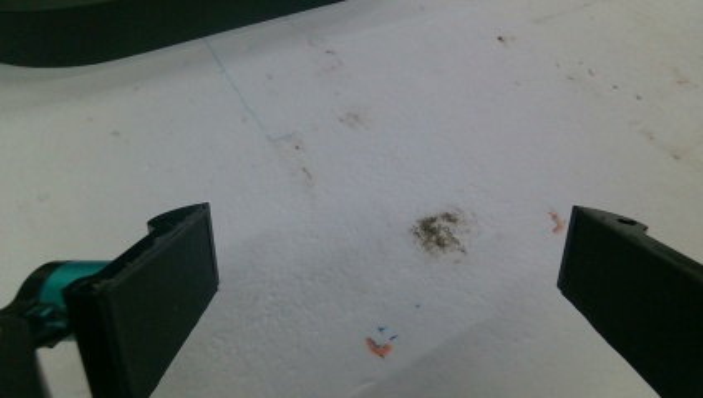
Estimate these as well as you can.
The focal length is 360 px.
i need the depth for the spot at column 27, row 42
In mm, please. 174
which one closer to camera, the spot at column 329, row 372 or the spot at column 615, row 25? spot at column 329, row 372
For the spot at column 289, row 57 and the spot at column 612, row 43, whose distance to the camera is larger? spot at column 612, row 43
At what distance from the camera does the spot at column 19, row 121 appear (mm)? 166
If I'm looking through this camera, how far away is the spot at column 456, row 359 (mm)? 126
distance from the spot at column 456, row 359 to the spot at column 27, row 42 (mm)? 241
